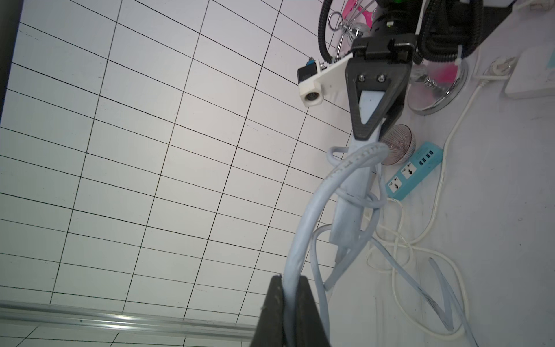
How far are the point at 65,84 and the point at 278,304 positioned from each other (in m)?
0.63

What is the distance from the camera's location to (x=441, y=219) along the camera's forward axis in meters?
0.42

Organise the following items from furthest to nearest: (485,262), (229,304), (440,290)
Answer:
1. (229,304)
2. (440,290)
3. (485,262)

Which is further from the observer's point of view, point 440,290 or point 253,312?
point 253,312

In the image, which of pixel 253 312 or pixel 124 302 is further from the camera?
pixel 253 312

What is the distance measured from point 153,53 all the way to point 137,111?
131 millimetres

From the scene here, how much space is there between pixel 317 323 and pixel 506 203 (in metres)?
0.45

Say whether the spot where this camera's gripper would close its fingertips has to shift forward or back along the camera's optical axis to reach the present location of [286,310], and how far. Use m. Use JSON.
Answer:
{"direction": "back", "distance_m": 0.019}

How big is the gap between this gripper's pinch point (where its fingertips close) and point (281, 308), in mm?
23

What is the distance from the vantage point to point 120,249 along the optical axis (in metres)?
0.49

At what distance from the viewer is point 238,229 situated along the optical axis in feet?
1.87

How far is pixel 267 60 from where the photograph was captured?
0.52 metres

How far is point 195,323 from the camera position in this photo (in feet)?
1.84

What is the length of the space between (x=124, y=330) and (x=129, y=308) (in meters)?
0.04

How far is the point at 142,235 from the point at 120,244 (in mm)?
53

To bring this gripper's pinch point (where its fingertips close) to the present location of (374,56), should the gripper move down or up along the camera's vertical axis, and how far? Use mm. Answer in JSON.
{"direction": "up", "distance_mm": 169}

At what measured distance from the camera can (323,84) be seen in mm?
272

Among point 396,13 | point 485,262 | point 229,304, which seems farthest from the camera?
point 229,304

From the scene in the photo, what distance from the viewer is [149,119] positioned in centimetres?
46.7

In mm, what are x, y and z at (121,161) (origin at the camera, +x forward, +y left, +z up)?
(464, 396, 30)

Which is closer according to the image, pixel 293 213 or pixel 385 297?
pixel 385 297

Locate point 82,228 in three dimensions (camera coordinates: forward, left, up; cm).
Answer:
(46.3, 48.9, -12.0)

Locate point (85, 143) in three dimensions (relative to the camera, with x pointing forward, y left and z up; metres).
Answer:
(0.441, 0.458, 0.066)

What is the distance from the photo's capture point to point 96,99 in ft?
1.43

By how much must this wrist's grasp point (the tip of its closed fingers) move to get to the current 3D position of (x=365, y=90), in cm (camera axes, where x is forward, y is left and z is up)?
(12.3, -8.8, 13.9)

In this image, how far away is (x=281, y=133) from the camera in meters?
0.56

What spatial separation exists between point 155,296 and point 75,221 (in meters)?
0.26
